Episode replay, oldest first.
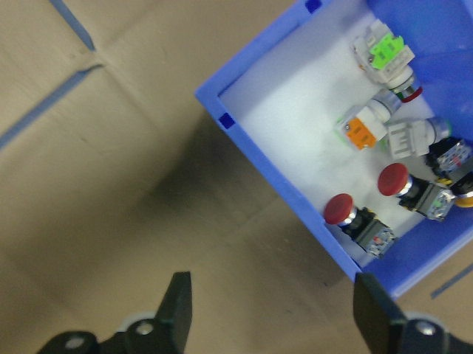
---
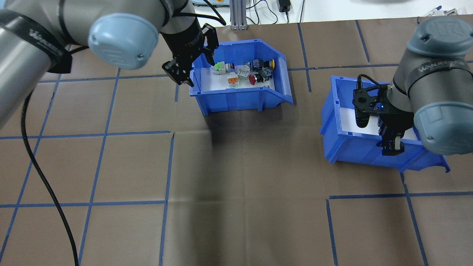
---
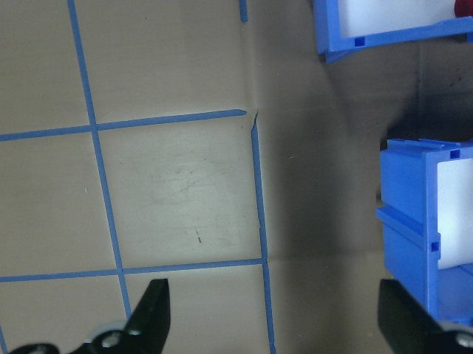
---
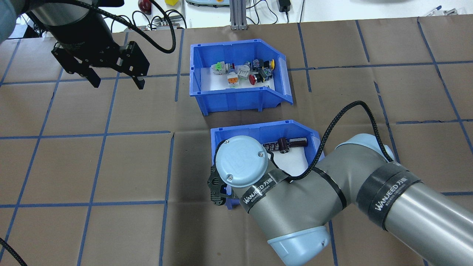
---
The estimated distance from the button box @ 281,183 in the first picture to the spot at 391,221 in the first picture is 22.1 cm.
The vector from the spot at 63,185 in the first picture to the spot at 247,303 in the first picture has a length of 26.2 cm.
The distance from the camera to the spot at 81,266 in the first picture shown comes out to 40.3 cm.
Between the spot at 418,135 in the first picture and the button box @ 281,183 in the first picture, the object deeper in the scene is the spot at 418,135 in the first picture.
